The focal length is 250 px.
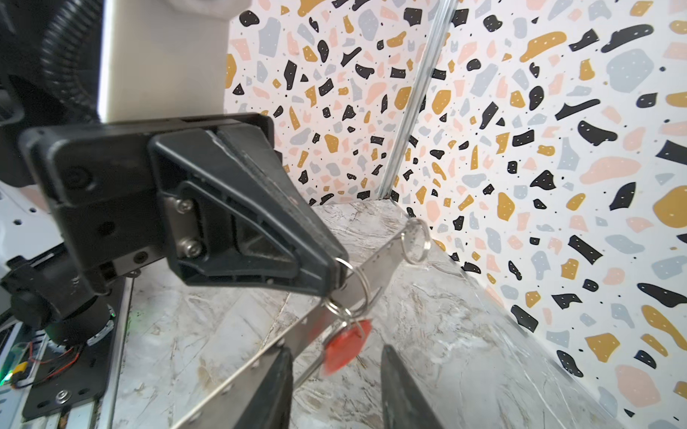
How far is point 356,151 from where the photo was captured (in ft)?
2.658

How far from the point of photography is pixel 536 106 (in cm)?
54.1

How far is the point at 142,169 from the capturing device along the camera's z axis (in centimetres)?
9.2

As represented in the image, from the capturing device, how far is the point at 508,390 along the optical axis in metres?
0.446

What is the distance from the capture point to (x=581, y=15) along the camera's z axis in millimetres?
473

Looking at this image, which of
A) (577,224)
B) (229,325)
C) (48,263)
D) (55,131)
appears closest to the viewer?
(55,131)

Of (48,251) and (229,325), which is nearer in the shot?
(48,251)

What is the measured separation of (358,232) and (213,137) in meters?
0.621

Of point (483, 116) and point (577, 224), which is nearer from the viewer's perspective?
point (577, 224)

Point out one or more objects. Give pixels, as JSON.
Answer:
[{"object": "bare wire ring", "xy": [415, 242]}, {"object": "keyring", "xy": [368, 292]}, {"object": "red tag", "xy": [347, 343]}]

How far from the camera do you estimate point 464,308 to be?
1.887 feet

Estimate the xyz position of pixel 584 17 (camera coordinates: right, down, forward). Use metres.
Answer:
(0.437, -0.335, 0.469)

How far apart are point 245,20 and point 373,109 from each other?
0.387 meters

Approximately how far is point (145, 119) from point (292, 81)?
1.910 feet

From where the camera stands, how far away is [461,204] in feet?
2.313

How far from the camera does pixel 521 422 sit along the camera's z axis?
409 mm

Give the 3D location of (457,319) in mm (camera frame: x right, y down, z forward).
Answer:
(243, 210, 544)

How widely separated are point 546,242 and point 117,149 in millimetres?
692
